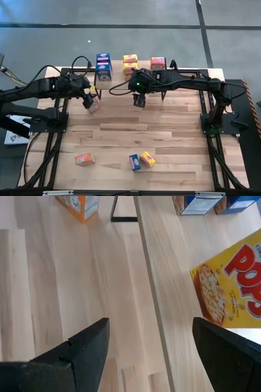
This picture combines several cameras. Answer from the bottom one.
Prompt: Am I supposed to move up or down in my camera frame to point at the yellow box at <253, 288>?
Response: Up.

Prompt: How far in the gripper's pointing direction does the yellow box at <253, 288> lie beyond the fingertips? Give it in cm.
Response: Around 3.7 centimeters forward.

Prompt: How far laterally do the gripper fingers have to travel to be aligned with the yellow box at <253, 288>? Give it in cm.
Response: I'd say 8.2 centimeters right.

